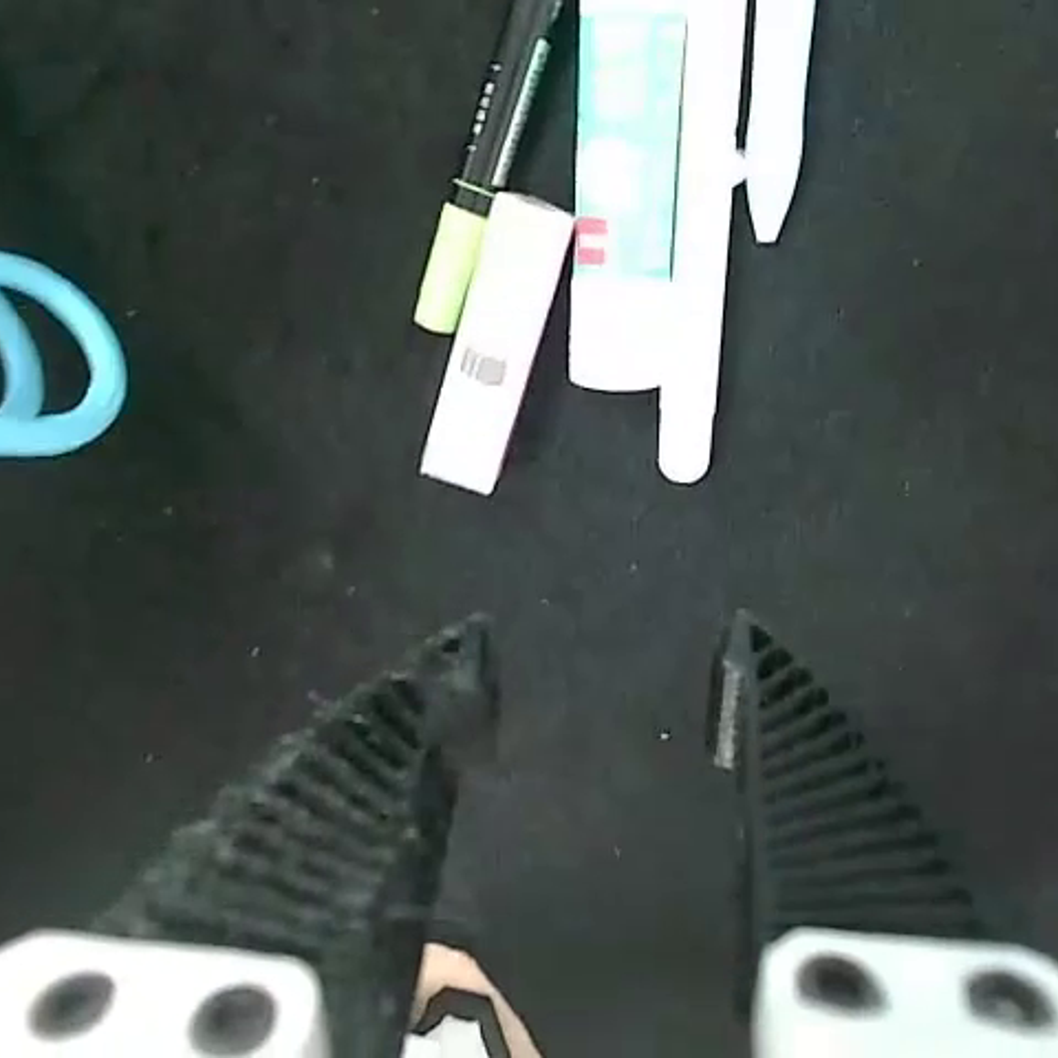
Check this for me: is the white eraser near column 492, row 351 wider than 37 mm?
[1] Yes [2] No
2
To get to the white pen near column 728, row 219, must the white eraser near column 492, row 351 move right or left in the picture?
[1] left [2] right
2
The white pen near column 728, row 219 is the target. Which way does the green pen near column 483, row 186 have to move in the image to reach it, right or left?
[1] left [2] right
2
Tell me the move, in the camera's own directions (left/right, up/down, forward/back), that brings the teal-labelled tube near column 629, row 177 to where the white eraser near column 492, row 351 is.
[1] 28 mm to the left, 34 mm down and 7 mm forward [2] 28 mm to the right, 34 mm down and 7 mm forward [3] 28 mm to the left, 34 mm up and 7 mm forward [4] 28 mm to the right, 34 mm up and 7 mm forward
1
